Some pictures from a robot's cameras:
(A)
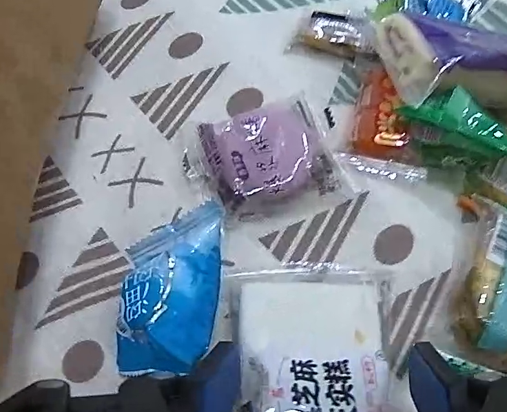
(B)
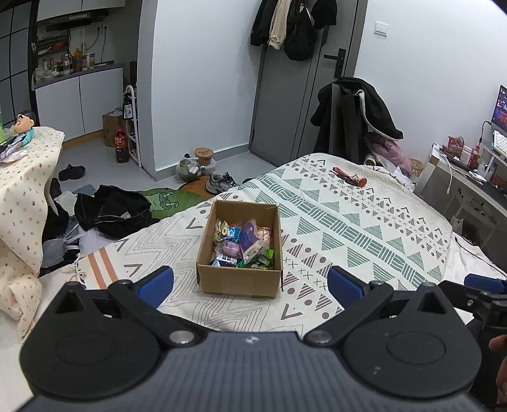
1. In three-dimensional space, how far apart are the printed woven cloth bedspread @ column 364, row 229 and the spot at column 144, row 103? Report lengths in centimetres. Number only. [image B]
139.8
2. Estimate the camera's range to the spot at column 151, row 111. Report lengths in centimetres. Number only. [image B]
126.3
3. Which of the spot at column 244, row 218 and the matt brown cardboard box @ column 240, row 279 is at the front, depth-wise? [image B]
matt brown cardboard box @ column 240, row 279
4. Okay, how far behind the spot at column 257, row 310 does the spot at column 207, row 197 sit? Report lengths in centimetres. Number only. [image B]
102.2
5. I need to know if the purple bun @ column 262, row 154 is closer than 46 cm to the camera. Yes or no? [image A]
Yes
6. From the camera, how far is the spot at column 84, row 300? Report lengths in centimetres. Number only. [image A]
18.7
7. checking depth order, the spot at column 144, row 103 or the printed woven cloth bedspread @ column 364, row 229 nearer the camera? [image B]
printed woven cloth bedspread @ column 364, row 229
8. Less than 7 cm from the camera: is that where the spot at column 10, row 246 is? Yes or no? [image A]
No
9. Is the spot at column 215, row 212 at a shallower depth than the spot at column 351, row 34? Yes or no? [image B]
Yes
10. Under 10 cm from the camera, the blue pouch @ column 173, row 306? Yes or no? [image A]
No
